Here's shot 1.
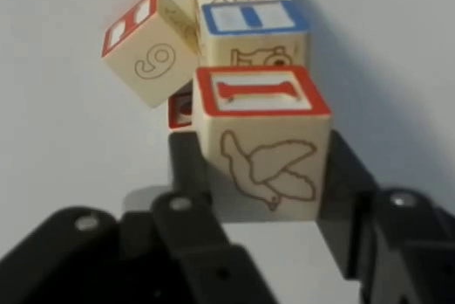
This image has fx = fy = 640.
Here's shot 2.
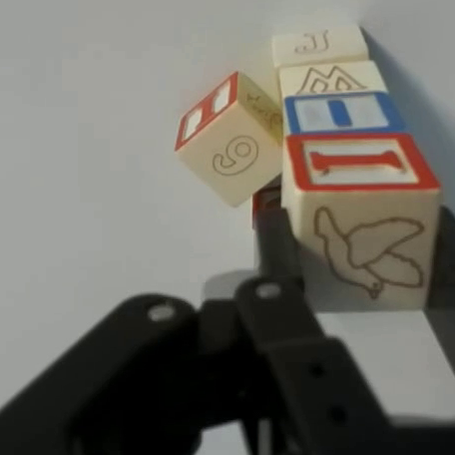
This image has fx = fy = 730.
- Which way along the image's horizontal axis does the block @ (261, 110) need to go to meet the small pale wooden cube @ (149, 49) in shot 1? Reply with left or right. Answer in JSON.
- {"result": "left"}
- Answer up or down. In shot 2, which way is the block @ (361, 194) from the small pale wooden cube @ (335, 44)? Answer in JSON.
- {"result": "down"}
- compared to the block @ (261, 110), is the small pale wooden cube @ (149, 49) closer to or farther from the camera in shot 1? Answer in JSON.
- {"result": "farther"}
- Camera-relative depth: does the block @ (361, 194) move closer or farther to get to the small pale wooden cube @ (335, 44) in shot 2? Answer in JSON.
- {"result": "farther"}
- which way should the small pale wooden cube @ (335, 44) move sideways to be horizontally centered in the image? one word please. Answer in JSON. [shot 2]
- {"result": "left"}
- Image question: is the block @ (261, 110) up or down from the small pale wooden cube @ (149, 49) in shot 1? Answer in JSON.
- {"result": "down"}
